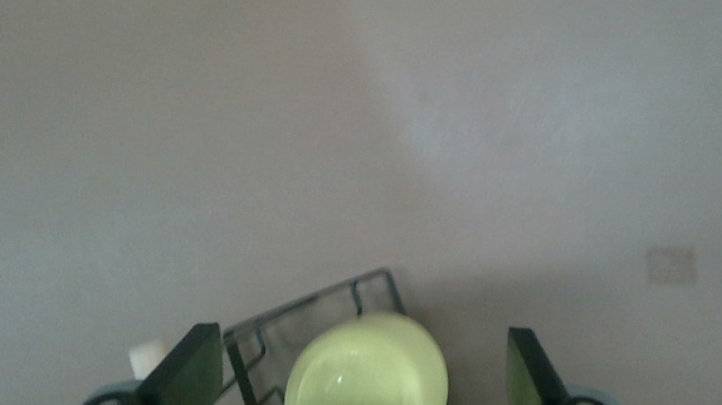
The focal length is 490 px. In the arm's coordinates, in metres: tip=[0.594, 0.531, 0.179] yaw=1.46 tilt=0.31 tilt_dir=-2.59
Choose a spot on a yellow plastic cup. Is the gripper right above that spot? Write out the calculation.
Yellow plastic cup: at (367, 384)
Spot straight below the gripper: (434, 276)
Gap right in the image ~ -0.014 m
Gap up in the image ~ -0.033 m
Image right, in the arm's axes = (cos(yaw), sin(yaw)) = (cos(1.46), sin(1.46)) = (0.111, 0.994)
Image up, in the arm's axes = (-sin(yaw), cos(yaw)) = (-0.994, 0.111)
Move = gap right * image right + gap up * image up = -0.014 * (0.111, 0.994) + (-0.033) * (-0.994, 0.111) = (0.031, -0.018) m
Goal = tip + move = (0.594, 0.531) + (0.031, -0.018) = (0.625, 0.513) m
Length of the move = sqrt(0.031**2 + (-0.018)**2) = 0.036 m
Lined up (within 0.02 m)? 0.036 >= 0.02, so no
